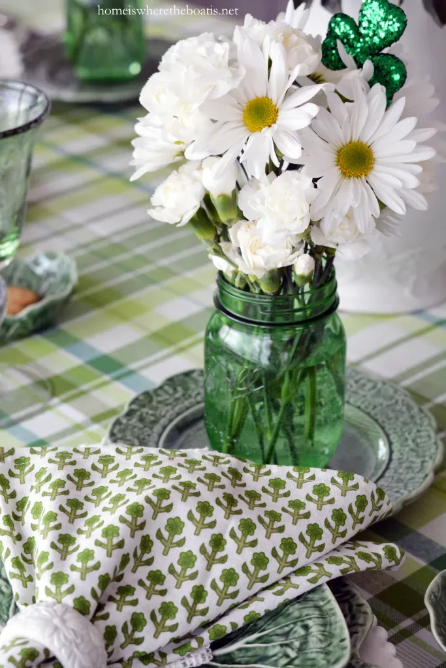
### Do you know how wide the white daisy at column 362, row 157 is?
3.2 inches

